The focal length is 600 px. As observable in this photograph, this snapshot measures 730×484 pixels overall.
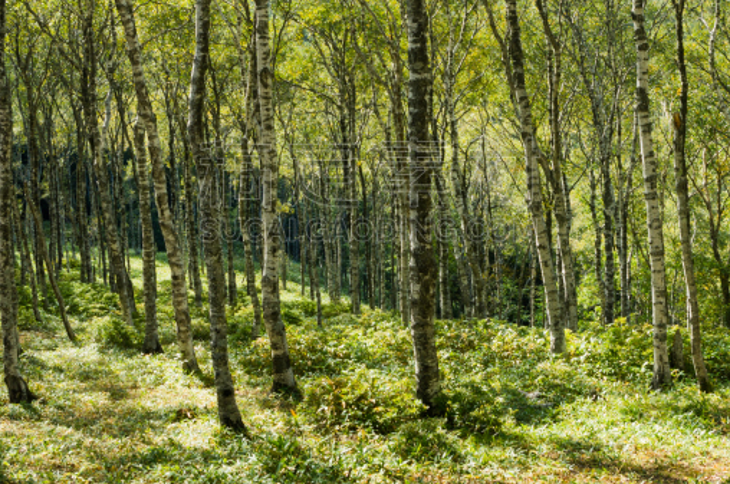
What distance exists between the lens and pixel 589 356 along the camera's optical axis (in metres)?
13.8

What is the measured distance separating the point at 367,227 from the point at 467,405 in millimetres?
26159

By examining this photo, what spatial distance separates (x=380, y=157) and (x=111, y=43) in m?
14.9

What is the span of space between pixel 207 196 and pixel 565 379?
8299 mm

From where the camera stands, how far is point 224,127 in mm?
29150

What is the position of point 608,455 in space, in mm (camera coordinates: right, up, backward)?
(3372, -2938, -8576)

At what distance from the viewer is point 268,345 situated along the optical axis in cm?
1555

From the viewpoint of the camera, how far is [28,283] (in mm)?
30402

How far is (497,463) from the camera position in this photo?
27.4 feet

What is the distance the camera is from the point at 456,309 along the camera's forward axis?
52.8 m

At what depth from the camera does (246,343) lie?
18727mm

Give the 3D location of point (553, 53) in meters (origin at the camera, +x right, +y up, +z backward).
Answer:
(4.89, 4.88, -15.18)

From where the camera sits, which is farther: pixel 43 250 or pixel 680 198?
pixel 43 250

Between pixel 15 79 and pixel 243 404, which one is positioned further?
pixel 15 79

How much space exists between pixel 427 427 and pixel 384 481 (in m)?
1.63

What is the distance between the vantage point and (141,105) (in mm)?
12707

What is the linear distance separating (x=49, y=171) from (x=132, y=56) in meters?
20.8

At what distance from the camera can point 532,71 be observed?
80.1 feet

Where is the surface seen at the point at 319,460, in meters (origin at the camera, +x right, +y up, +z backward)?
(-0.61, -2.91, -8.36)

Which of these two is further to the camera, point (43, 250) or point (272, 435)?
point (43, 250)

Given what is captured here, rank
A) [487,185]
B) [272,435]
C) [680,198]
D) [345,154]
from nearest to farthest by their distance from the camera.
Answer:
[272,435], [680,198], [345,154], [487,185]

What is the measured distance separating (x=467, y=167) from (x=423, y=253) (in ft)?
67.9

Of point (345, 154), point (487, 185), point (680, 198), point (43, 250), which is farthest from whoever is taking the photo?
point (487, 185)
